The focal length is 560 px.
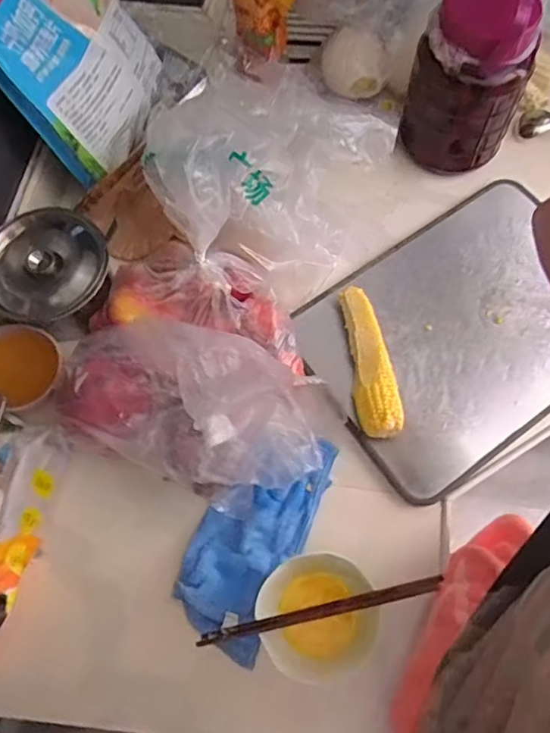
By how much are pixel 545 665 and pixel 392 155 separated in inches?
27.69

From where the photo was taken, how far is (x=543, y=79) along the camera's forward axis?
31.33 inches

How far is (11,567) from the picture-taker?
62.9 centimetres

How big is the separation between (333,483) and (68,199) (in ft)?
1.84

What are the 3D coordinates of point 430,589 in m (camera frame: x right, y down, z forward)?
(0.157, 0.224, 0.571)

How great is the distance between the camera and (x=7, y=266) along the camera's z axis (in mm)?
690

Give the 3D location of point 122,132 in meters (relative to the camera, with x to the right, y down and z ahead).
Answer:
(-0.208, -0.320, 0.769)

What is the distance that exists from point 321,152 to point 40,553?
0.56m

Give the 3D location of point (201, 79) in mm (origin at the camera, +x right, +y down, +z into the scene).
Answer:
(-110, -432, 839)

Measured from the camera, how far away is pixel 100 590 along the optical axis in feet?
2.15

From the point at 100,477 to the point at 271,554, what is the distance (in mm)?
222

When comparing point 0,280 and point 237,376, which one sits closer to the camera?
point 237,376

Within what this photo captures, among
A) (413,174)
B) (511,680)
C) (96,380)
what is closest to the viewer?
(511,680)

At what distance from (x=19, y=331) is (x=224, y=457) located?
33.5 centimetres

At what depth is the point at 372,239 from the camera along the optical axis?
0.77m

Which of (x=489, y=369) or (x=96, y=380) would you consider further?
(x=489, y=369)

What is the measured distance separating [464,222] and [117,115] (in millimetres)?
495

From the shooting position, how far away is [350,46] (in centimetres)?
81.5

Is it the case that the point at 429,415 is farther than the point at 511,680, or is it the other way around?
the point at 429,415

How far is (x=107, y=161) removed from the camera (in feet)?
2.49

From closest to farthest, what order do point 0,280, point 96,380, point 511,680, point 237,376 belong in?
point 511,680, point 237,376, point 96,380, point 0,280

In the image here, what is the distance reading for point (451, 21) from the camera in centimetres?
62.6

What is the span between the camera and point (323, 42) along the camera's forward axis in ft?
2.78
